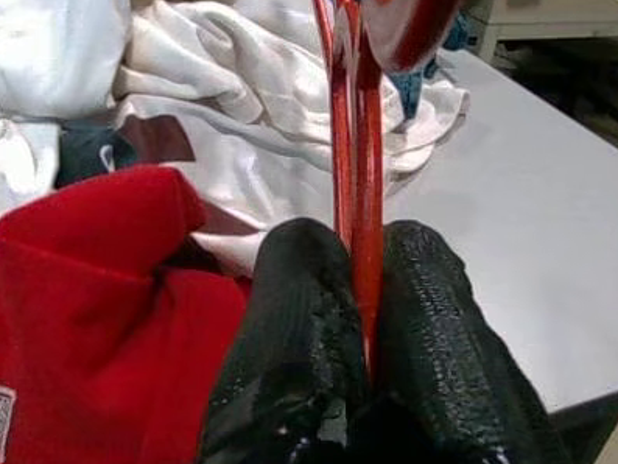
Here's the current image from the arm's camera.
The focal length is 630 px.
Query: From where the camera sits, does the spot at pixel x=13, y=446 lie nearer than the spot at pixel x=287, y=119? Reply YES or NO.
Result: YES
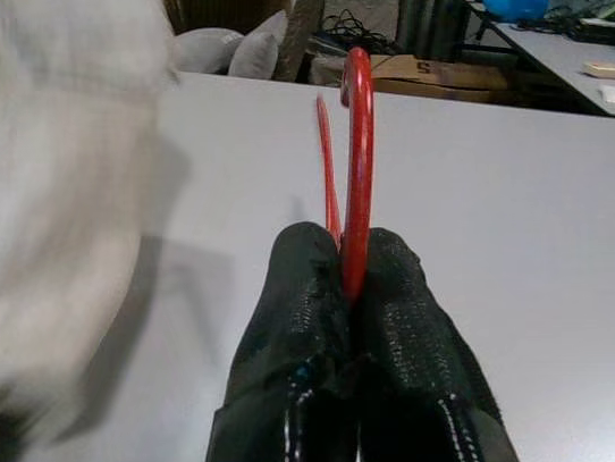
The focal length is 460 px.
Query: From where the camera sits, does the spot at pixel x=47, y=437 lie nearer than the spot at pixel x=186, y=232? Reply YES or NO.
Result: YES
